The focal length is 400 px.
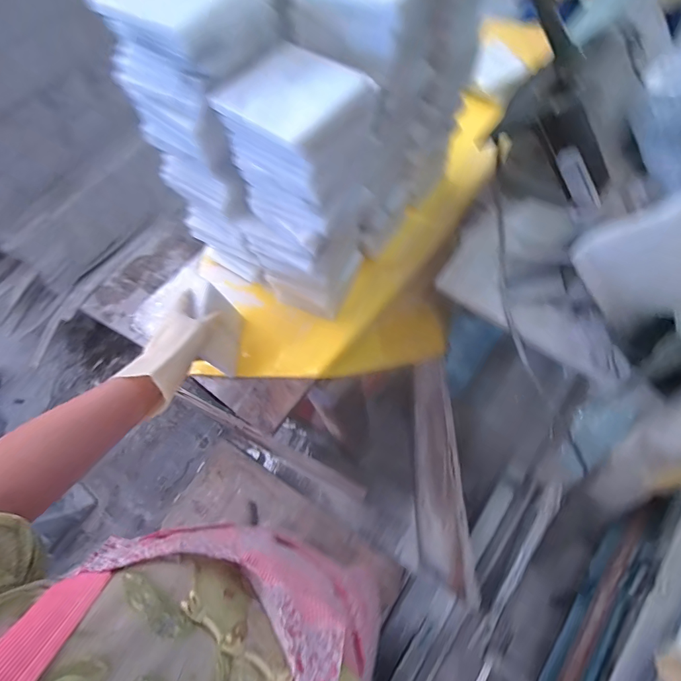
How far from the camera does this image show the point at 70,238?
1286 mm

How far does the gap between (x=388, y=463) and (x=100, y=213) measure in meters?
1.248

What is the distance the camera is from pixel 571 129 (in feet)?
1.398

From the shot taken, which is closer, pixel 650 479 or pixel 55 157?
pixel 650 479

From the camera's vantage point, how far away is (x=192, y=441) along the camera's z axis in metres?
1.345

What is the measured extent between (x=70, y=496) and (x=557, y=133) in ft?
5.139

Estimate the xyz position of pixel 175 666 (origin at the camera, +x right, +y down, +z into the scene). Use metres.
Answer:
(-0.083, 0.163, 0.201)

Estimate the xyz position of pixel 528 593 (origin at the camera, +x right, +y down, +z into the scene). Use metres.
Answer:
(0.525, 0.706, 1.098)

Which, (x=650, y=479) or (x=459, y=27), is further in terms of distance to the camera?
(x=650, y=479)

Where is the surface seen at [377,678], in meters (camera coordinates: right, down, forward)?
(0.097, 0.870, 1.022)

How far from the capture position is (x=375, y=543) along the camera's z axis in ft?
3.854

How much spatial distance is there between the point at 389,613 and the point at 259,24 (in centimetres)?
129.3

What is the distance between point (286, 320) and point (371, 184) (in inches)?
9.36

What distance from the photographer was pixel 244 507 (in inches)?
48.80

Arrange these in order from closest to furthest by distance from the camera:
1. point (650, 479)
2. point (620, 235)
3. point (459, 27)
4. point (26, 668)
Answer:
1. point (26, 668)
2. point (620, 235)
3. point (459, 27)
4. point (650, 479)

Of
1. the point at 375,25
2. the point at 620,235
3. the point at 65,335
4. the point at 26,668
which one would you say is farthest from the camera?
the point at 65,335

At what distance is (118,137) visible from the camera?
4.357 feet

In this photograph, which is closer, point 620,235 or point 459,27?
point 620,235

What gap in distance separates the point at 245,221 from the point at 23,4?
1127 mm

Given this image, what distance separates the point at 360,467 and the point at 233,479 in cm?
39.5

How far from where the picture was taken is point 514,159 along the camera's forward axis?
729 millimetres

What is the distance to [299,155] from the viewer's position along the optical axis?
34.5 centimetres

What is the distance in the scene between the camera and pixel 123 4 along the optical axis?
0.358m
